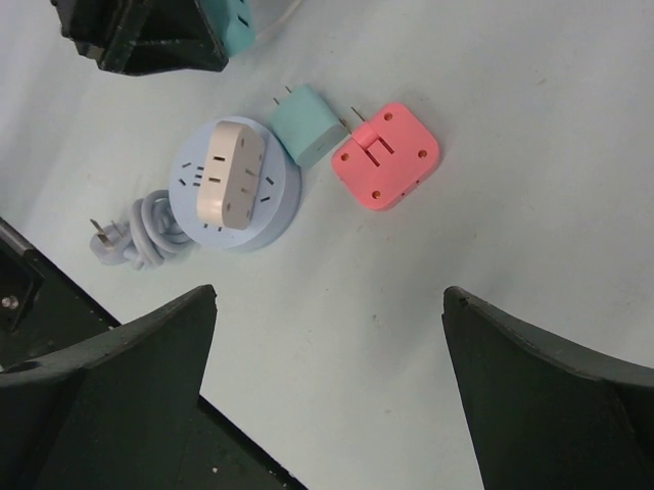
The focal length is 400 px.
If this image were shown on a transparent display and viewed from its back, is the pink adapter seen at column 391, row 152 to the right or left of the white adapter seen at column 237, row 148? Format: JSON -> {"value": "left"}
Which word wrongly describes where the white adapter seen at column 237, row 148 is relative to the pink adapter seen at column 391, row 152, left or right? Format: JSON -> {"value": "right"}
